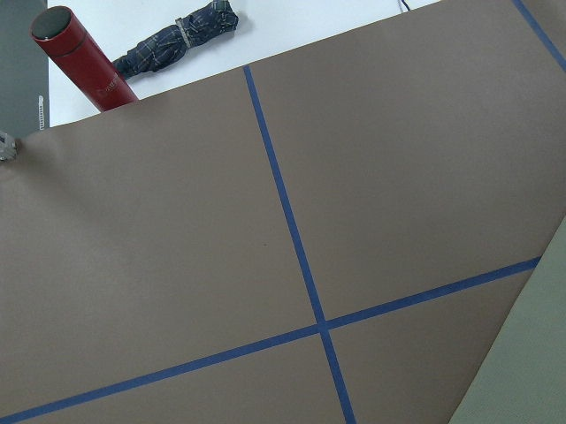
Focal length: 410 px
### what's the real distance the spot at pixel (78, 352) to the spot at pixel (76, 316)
44 millimeters

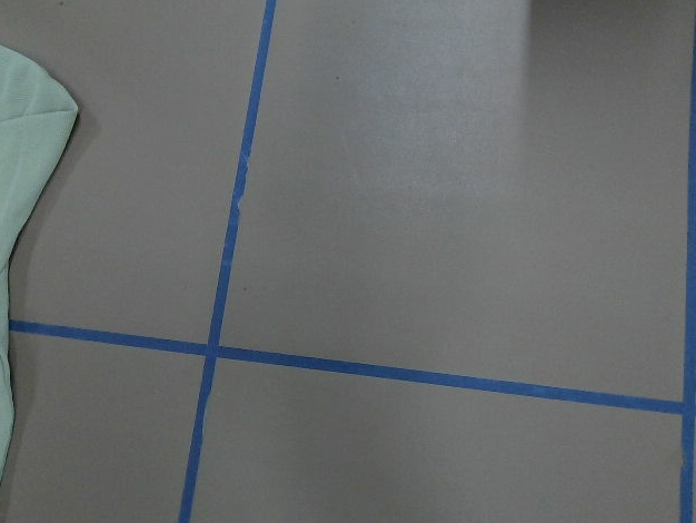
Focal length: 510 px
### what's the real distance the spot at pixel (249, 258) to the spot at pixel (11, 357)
232 millimeters

